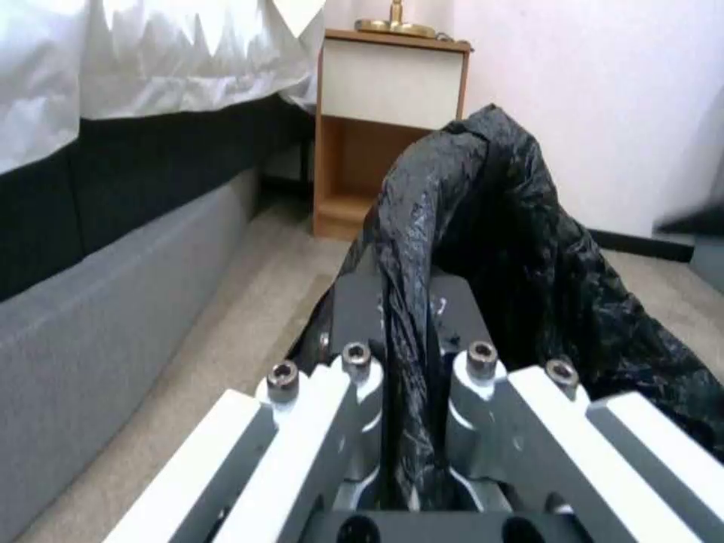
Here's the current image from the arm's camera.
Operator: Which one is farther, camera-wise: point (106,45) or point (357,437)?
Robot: point (106,45)
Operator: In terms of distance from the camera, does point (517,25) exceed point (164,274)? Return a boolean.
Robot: true
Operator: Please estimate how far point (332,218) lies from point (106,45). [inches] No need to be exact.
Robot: around 31 inches
